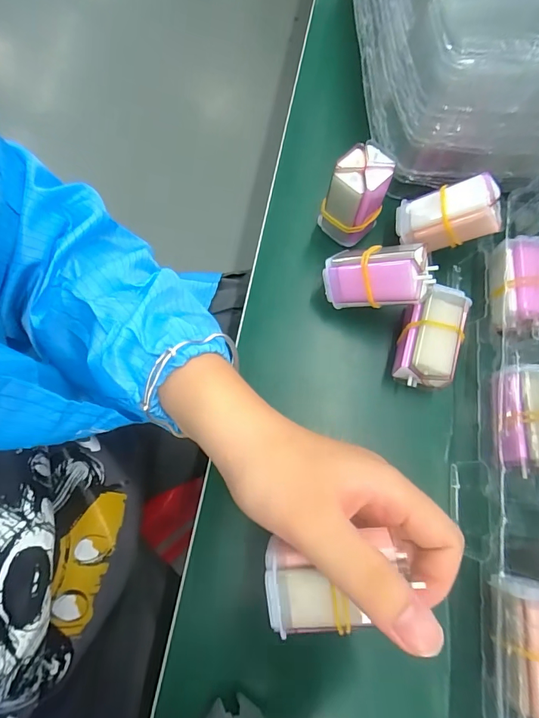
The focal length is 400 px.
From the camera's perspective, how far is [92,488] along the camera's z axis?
1.019ft

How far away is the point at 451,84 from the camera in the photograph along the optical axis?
0.21m

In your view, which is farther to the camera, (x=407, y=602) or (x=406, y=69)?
(x=406, y=69)

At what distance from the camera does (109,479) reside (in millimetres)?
309

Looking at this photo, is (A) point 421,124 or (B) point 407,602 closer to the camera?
(B) point 407,602

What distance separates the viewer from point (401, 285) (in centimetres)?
23.3

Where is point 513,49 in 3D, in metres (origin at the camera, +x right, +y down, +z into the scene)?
(0.130, -0.165, 0.204)

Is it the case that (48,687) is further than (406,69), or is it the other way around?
(48,687)

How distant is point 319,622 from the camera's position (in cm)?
17.2

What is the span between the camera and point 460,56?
0.667ft

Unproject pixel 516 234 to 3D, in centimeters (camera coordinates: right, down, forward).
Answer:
(16.2, -8.2, 26.0)

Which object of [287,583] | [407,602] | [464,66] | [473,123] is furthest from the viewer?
[473,123]

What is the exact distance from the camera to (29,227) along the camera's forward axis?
230 mm

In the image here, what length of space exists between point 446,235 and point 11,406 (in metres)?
0.26

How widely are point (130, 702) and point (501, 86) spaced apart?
0.55 meters

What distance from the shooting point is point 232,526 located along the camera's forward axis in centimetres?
27.1

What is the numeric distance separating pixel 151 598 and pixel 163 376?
0.32 m

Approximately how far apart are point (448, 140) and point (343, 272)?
0.11 m

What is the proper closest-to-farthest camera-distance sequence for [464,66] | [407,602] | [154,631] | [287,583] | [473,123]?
[407,602]
[287,583]
[464,66]
[473,123]
[154,631]

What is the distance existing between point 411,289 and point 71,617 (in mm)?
320

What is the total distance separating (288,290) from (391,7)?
0.21 metres

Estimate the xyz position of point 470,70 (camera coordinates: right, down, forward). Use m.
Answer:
(0.108, -0.156, 0.207)

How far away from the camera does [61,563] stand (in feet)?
0.94
